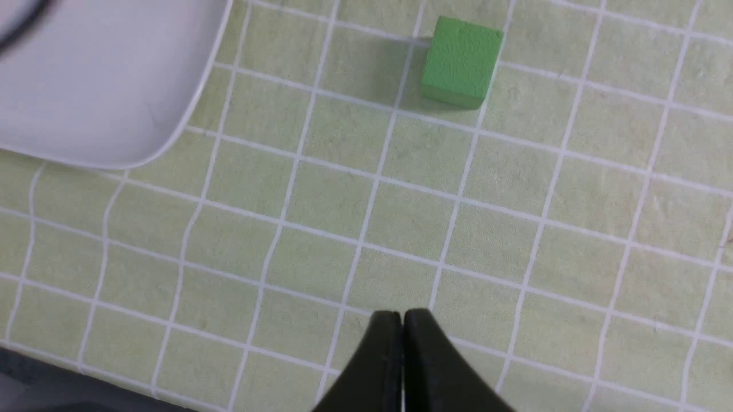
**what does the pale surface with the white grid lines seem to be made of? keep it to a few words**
fabric, like a tablecloth

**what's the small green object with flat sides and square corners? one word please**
block

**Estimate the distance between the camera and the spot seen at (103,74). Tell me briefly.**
Approximately 0.312 m.

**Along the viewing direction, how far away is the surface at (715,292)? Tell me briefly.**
It's about 0.292 m away.

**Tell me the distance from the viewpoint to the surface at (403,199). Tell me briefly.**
I'd estimate 0.305 m.

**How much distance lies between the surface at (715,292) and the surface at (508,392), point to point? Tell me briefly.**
Around 0.128 m, point to point.

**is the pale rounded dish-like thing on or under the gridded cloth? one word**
on

